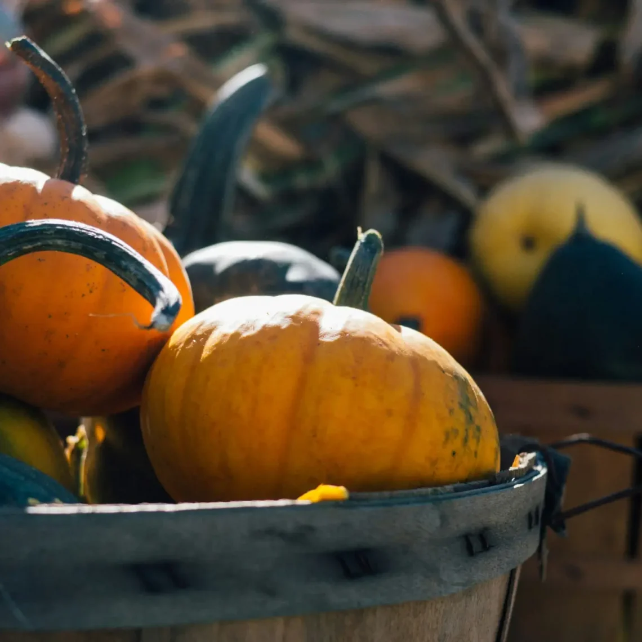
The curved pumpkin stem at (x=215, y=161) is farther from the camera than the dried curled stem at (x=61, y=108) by twenty-two centimetres.
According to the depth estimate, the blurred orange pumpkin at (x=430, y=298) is ninety-three centimetres from the camera.
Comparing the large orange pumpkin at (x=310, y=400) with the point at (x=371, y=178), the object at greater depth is the point at (x=371, y=178).
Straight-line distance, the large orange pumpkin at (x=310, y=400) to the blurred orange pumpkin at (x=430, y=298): thirty-eight centimetres.
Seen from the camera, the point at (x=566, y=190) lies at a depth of one hundred two centimetres.
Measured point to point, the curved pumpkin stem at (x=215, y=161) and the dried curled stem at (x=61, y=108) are twenty-three centimetres apart.
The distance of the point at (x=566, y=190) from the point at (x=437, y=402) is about fifty centimetres.
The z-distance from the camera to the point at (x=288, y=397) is fifty-six centimetres.
